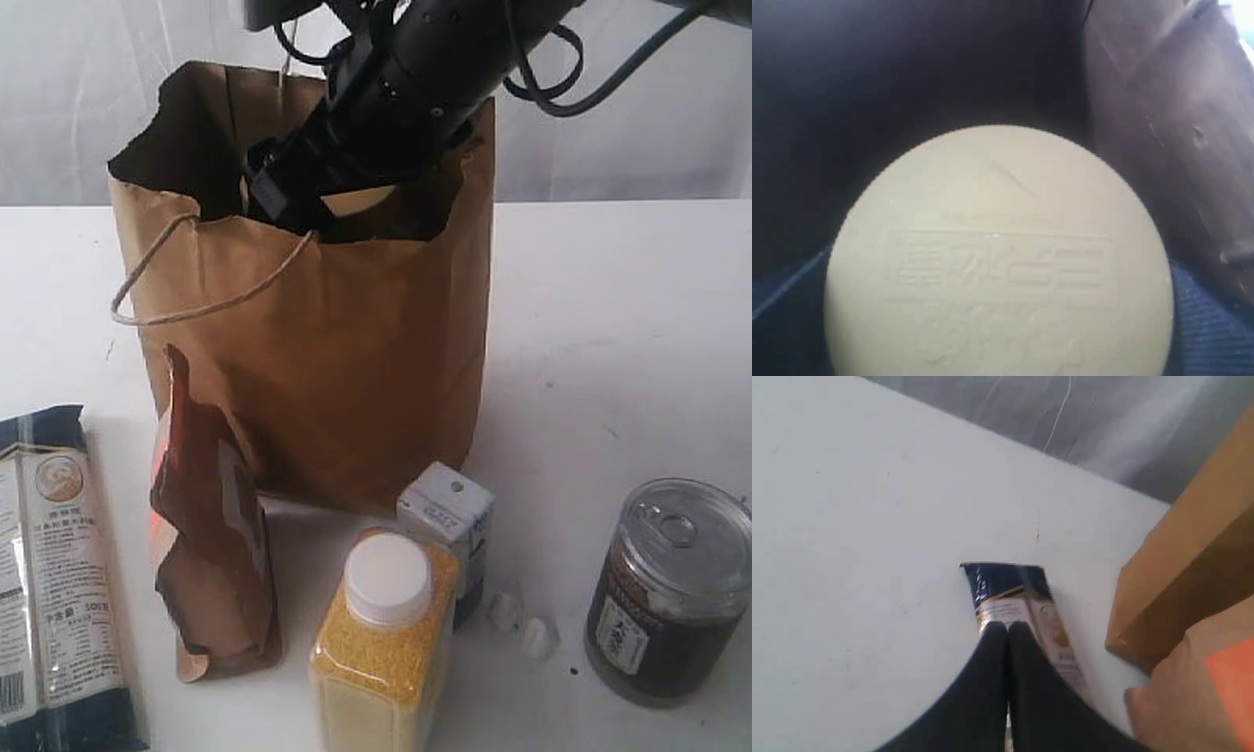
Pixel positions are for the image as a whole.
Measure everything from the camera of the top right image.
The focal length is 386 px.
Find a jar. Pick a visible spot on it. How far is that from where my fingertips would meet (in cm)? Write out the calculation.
Where the fingertips would meet: pixel (1000, 273), depth ≈ 12.0 cm
Jar: pixel (999, 258), depth ≈ 7.7 cm
Forward = object depth - fingertip depth = 7.7 - 12.0 = -4.3 cm
Right of the fingertips ≈ 0.0 cm
Down from the fingertips ≈ -1.4 cm
Distance = sqrt(forward^2 + right^2 + down^2) = sqrt((-4.3)^2 + 0.0^2 + (-1.4)^2) = 4.5 cm
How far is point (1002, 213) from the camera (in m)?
0.08
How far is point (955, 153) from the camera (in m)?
0.09
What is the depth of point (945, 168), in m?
0.09
